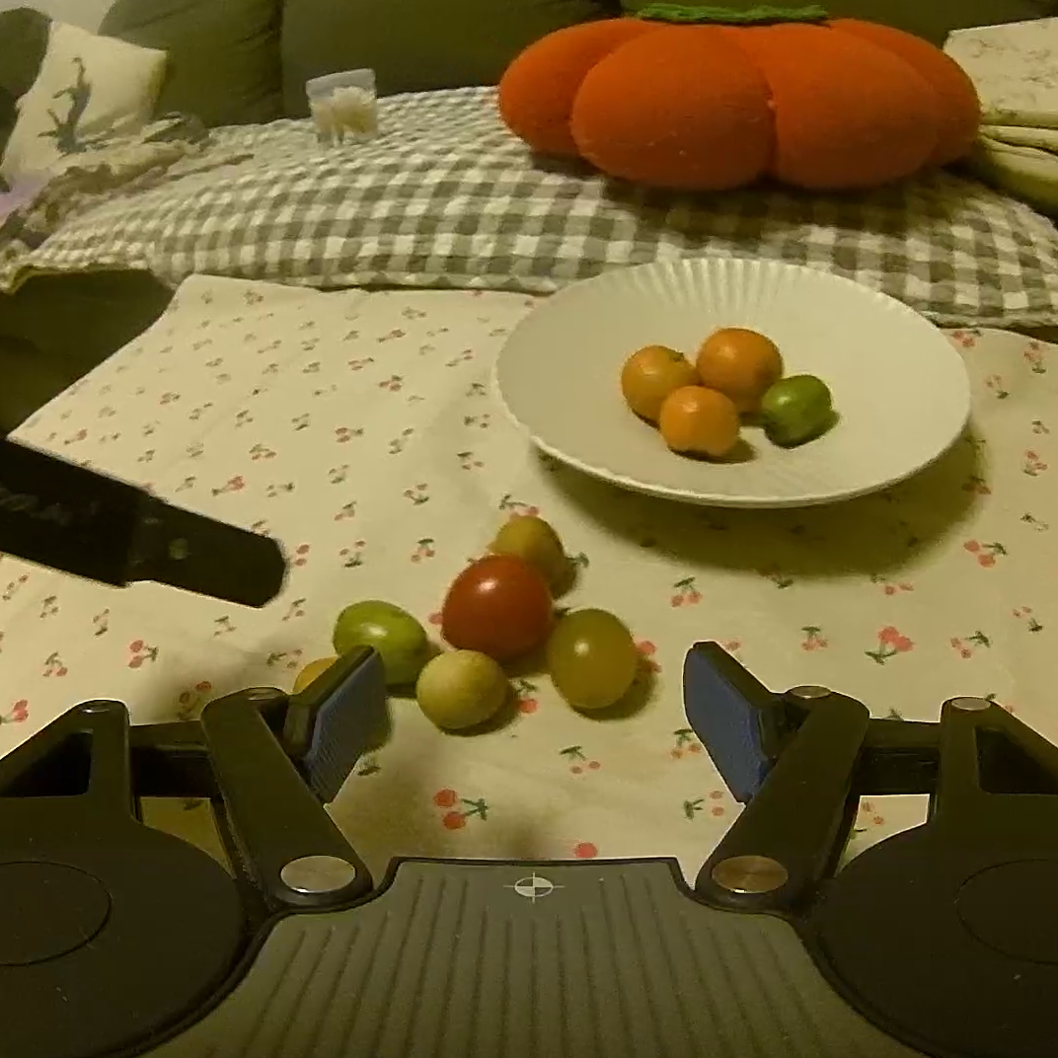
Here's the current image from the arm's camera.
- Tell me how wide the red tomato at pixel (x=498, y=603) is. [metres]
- Roughly 0.035 metres.
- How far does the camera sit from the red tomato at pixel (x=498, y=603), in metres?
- Roughly 0.236 metres.
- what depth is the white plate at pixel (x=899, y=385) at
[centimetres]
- Looks like 30.8 centimetres.
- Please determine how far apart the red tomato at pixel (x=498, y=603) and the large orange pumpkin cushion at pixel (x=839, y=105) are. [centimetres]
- Around 35.2 centimetres, point to point.
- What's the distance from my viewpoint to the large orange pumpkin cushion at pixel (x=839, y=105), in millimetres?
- 370 millimetres.
